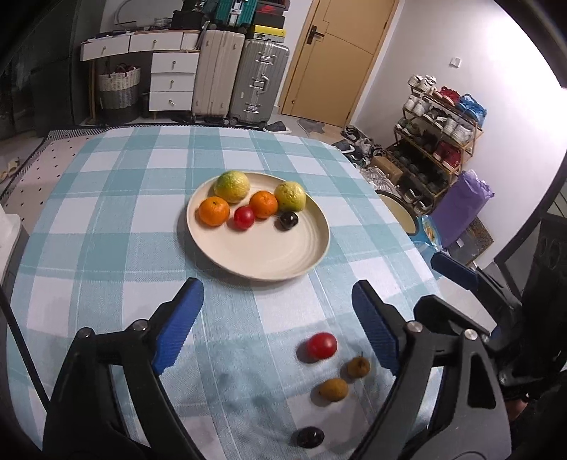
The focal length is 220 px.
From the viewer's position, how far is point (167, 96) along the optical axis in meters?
1.446

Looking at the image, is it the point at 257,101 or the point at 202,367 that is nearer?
the point at 202,367

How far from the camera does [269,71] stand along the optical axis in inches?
60.65

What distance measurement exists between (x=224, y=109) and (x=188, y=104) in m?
0.327

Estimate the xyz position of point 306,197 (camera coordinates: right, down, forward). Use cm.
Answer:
(5.0, -4.3, 39.5)

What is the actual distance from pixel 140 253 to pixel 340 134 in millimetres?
2712

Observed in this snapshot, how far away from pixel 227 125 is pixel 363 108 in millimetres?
1888

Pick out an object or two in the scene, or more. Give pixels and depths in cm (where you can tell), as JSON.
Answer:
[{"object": "dark fruit", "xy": [310, 437]}, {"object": "cream plate", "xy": [269, 255], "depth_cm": 31.5}, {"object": "dark plum", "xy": [288, 220], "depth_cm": 34.8}, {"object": "loose red tomato", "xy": [321, 346], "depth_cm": 21.1}, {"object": "shoe rack", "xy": [439, 142], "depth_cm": 134.4}]

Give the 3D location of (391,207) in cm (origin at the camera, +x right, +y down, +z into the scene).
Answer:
(55.1, -7.0, 95.7)

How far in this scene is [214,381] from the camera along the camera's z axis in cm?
17.6

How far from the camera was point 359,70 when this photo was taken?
83.43 inches

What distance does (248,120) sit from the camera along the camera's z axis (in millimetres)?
1868

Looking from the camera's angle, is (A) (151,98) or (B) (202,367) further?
(A) (151,98)

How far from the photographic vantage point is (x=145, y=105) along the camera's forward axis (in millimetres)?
1502

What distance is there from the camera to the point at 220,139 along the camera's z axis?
52.9cm

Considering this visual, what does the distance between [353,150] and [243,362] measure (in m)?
2.224

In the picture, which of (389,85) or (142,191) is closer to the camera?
(142,191)

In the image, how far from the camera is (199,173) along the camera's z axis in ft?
1.344
